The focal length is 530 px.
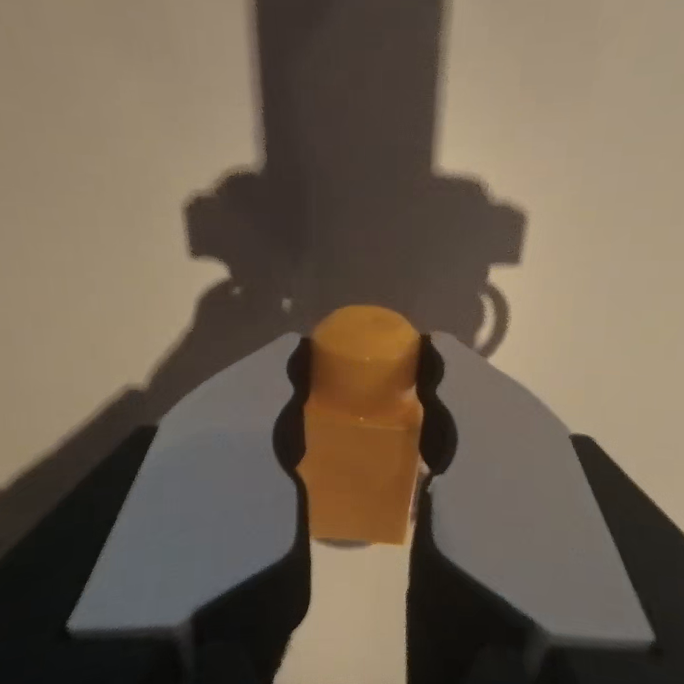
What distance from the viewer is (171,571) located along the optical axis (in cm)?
6.8

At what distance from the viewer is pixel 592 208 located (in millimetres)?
156

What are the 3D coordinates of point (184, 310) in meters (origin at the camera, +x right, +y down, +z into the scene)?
(-0.050, -0.009, 0.174)

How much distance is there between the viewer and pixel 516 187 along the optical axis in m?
0.156

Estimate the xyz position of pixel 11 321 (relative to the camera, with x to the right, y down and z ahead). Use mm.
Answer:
(-107, -5, 177)

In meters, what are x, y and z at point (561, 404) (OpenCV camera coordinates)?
(0.077, 0.023, 0.179)

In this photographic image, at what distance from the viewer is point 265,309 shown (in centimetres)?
17.2

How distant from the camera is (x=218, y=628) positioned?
0.063 metres

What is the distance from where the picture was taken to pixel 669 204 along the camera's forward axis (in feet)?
0.508

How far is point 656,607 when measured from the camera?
0.202 ft

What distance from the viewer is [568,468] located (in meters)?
0.083

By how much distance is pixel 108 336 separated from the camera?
0.583ft
